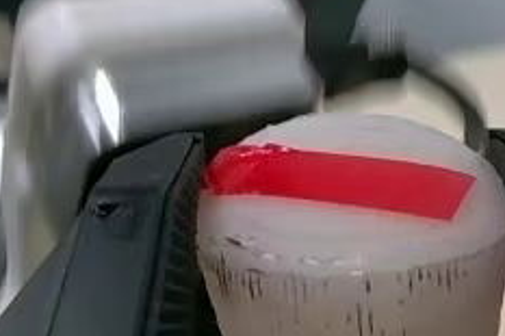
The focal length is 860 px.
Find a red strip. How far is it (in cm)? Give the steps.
Position in the image: (261, 170)
Edges: (210, 166), (464, 195)
Size in the image = √((464 − 210)² + (195 − 166)²) = 256 px
Physical size ≈ 2.8 cm
Depth = focal length × physical size / size in the image = 860 × 2.8 / 256 = 9.4 cm
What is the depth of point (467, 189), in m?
0.09
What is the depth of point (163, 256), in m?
0.07
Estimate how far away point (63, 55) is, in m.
0.13
